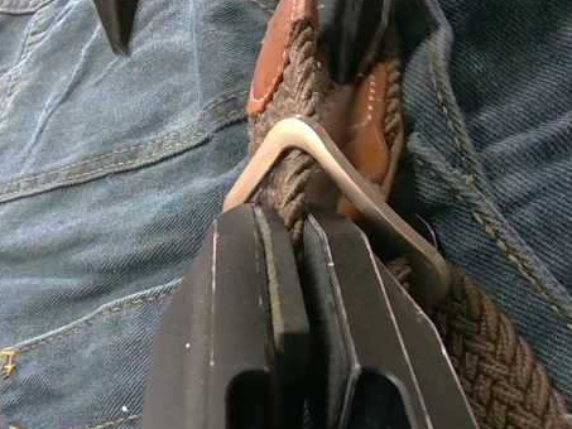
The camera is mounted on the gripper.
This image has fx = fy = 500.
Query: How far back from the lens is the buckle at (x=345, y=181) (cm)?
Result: 9.3 cm
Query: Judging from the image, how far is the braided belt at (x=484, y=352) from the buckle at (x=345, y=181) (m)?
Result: 0.038 m
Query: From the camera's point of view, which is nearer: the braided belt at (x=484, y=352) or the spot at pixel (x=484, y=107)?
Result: the braided belt at (x=484, y=352)
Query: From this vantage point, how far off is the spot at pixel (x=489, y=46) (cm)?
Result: 12.9 cm
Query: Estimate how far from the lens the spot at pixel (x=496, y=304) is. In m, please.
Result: 0.105 m
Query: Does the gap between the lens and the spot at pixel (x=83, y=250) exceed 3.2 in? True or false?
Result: true
